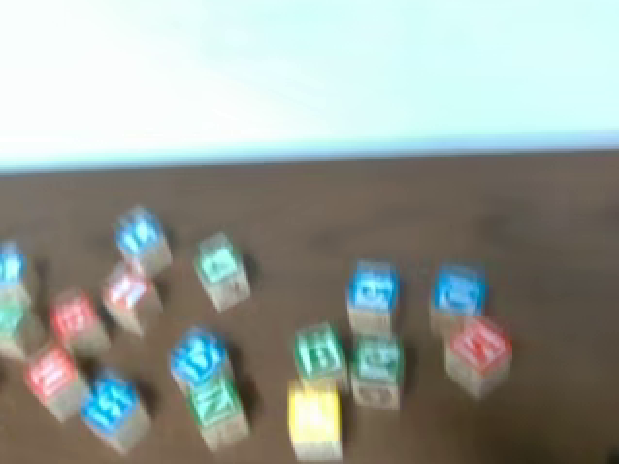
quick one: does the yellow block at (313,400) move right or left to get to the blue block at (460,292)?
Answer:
right
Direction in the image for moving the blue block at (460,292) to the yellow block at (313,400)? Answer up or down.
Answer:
down
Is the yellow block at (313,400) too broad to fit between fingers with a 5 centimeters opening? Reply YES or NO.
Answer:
NO
